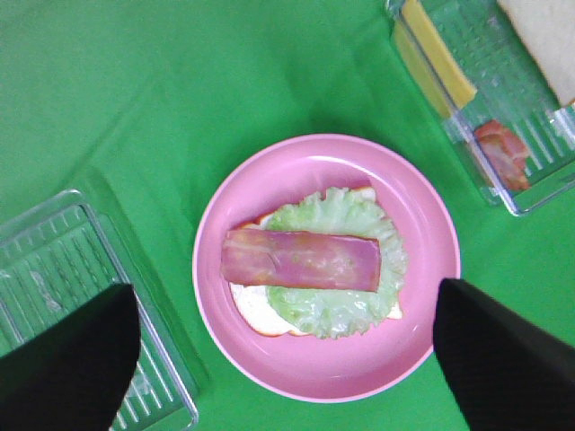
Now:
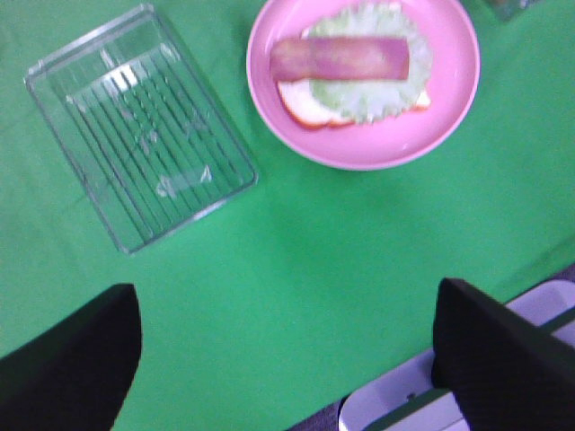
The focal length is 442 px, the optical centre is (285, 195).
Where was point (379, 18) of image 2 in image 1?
[350, 209]
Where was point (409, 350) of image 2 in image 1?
out of view
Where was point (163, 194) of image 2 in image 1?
hidden
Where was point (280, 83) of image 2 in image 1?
[232, 283]
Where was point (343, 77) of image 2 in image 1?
[304, 285]
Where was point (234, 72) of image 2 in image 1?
[179, 252]
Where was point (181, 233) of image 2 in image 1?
out of view
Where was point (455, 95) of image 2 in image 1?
[431, 304]
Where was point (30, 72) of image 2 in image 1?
out of view
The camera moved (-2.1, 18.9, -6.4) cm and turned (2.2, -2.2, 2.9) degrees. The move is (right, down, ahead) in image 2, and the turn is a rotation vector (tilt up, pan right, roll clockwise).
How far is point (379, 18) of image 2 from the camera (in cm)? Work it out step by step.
Match in image 1: (350, 209)
Lens distortion: small
Without the rotation = (350, 209) rotated by (-2.2, 2.2, -2.9) degrees = (369, 222)
Parallax in y = 222 - 18 = 204 px
Pixels from centre = 222 - 195 = 27 px
Depth = (focal length × move down - pixels from centre × move ahead) / parallax = (442 × 18.9 - 27 × (-6.4)) / 204 = (8353.8 - (-172.8)) / 204 = 8526.6 / 204 = 41.8 cm
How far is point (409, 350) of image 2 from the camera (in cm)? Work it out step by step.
Match in image 1: out of view, so can't triangulate
Depth ≈ 40.3 cm
